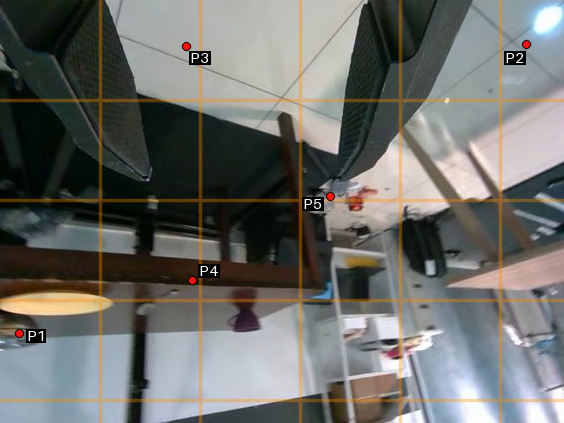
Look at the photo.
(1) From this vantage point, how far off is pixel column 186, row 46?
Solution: Roughly 95.8 centimetres from the viewpoint.
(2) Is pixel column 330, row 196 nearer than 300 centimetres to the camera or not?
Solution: Yes.
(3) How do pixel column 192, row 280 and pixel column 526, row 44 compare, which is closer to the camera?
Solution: Pixel column 192, row 280 is closer.
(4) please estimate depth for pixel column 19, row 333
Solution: Approximately 81.4 centimetres.
